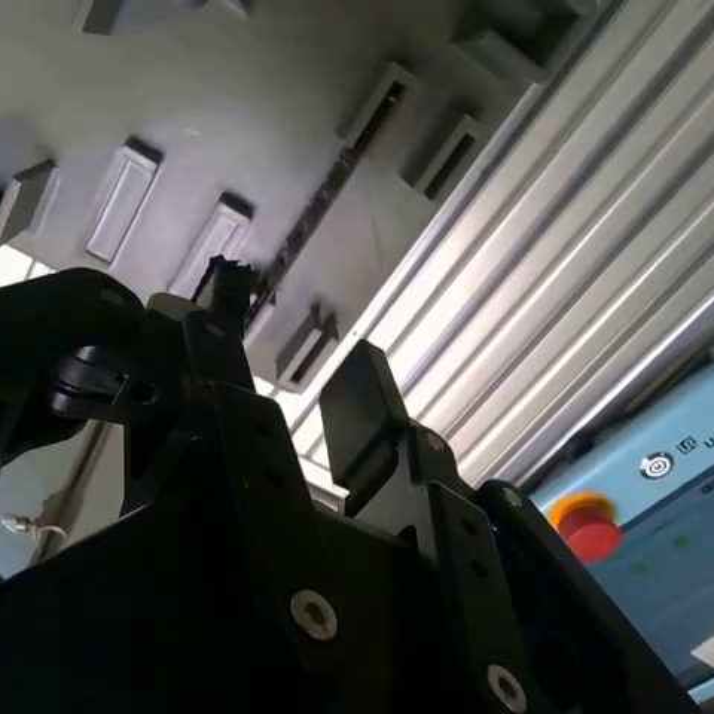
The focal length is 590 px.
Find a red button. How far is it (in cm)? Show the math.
Location: (589, 531)
Edge pixels: (572, 510), (608, 555)
Apparent size = sqrt((608 - 572)^2 + (555 - 510)^2) = 58 px
Physical size: about 2.9 cm
Depth = focal length * physical size / apparent size = 590 * 2.9 / 58 = 29.5 cm
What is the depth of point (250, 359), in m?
0.30
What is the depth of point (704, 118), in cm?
25.8
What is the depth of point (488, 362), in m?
0.32
